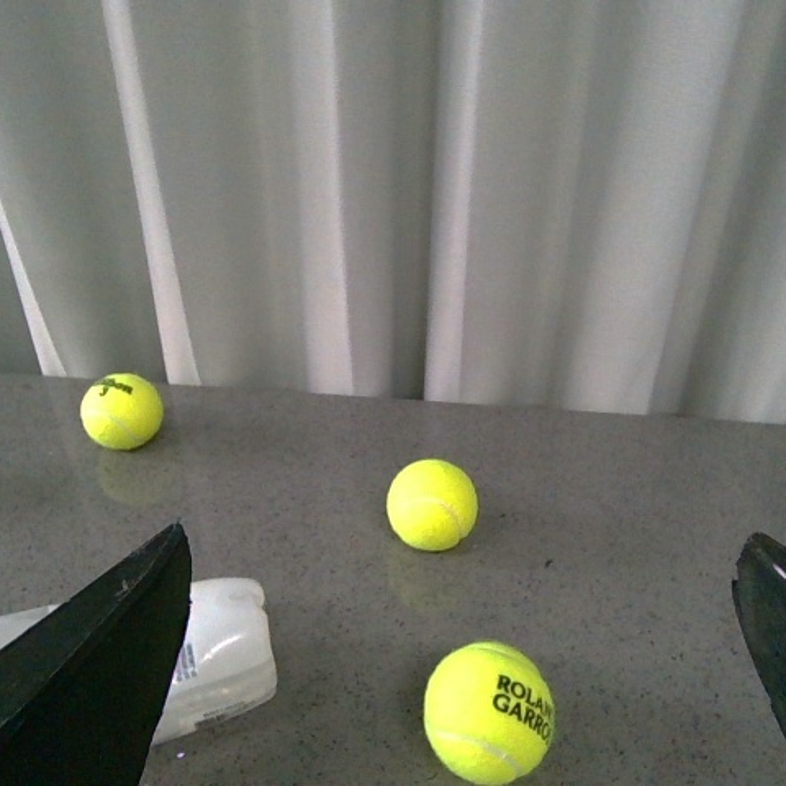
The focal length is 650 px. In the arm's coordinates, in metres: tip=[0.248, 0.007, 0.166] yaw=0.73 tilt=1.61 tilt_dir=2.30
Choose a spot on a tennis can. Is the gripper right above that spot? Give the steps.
Tennis can: at (215, 657)
Spot straight below the gripper: below the picture
Offset right in the picture ~ -0.110 m
Offset up in the picture ~ 0.165 m
Picture right, in the arm's axes = (cos(yaw), sin(yaw)) = (cos(0.73), sin(0.73)) = (0.745, 0.667)
Picture up, in the arm's axes = (-sin(yaw), cos(yaw)) = (-0.667, 0.745)
Move = offset right * picture right + offset up * picture up = -0.110 * (0.745, 0.667) + 0.165 * (-0.667, 0.745) = (-0.192, 0.050) m
Target = tip + move = (0.248, 0.007) + (-0.192, 0.050) = (0.056, 0.057) m
Length of the move = sqrt((-0.192)**2 + 0.050**2) = 0.198 m
Lined up (within 0.02 m)? 0.198 >= 0.02, so no
